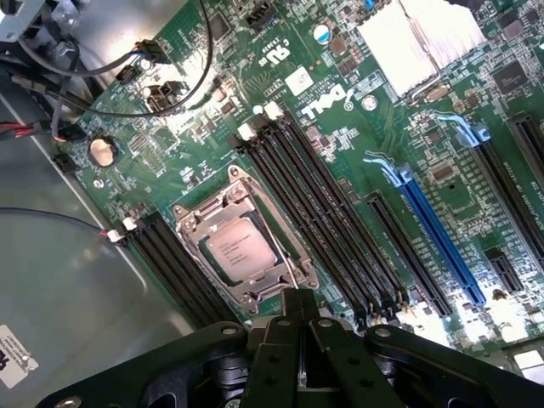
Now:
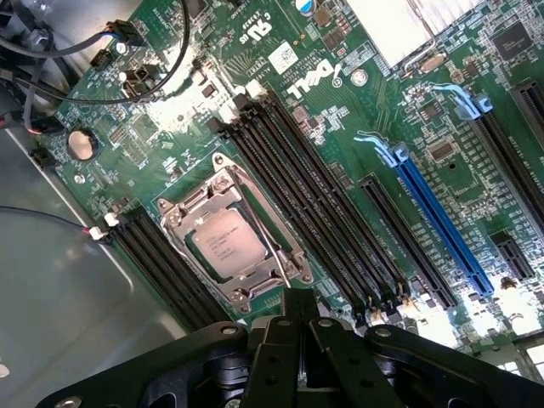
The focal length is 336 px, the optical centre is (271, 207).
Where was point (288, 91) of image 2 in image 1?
[302, 111]
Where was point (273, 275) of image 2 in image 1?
[281, 281]
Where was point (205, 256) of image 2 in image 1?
[217, 260]
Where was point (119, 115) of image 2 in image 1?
[140, 125]
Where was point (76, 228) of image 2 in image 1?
[94, 230]
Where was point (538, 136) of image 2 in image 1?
[530, 163]
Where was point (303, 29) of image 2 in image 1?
[318, 56]
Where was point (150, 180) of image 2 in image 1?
[167, 188]
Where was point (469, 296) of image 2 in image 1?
[463, 305]
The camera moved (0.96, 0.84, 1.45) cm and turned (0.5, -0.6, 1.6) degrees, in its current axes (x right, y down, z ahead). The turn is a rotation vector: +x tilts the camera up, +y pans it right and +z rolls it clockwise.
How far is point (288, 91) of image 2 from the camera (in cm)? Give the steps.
Same point in image 1: (302, 111)
Lens distortion: small
With the camera's turn undone = (302, 111) rotated by (-0.5, 0.6, -1.6) degrees = (303, 113)
Shift in y = 113 - 91 = 22 px
Pixels from centre = 113 - 207 = -94 px
Depth = (focal length * move down - pixels from centre * move ahead) / shift = (336 * 0.84 - (-94) * 1.45) / 22 = (282.24 - (-136.3)) / 22 = 418.54 / 22 = 19.0 cm
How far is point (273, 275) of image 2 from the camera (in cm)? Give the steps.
Same point in image 1: (281, 281)
Lens distortion: small
With the camera's turn undone = (281, 281) rotated by (-0.5, 0.6, -1.6) degrees = (287, 284)
Shift in x = 287 - 273 = 14 px
Pixels from centre = 287 - 271 = 16 px
Depth = (focal length * move right - pixels from centre * move ahead) / shift = (336 * 0.96 - 16 * 1.45) / 14 = (322.56 - 23.2) / 14 = 299.36 / 14 = 21.4 cm
